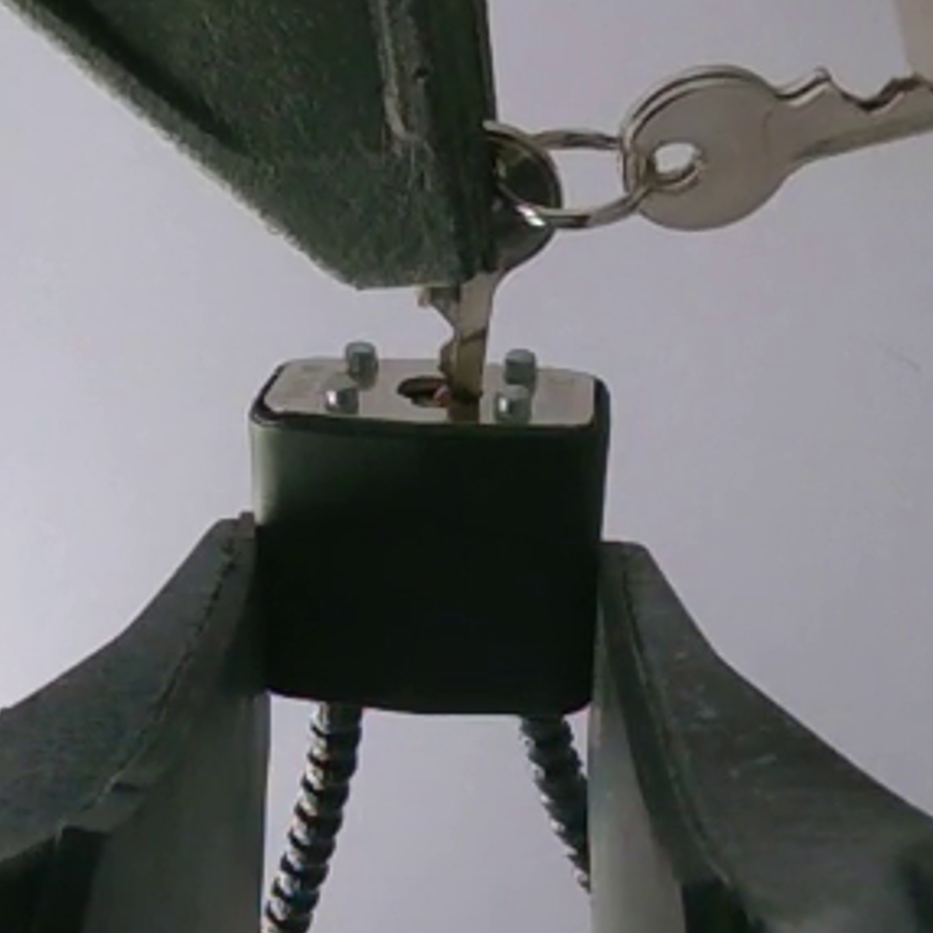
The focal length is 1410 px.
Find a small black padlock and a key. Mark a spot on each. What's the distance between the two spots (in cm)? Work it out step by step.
Small black padlock: at (425, 494), depth ≈ 12.9 cm
Key: at (751, 128), depth ≈ 12.3 cm
Difference in the image plane ≈ 4.3 cm
Depth difference = 12.9 - 12.3 = 0.6 cm
Total distance = sqrt(difference in the image plane^2 + depth difference^2) = sqrt(4.3^2 + 0.6^2) = 4.3 cm
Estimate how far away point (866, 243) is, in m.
0.734
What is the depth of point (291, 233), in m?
0.115
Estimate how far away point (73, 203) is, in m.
0.715
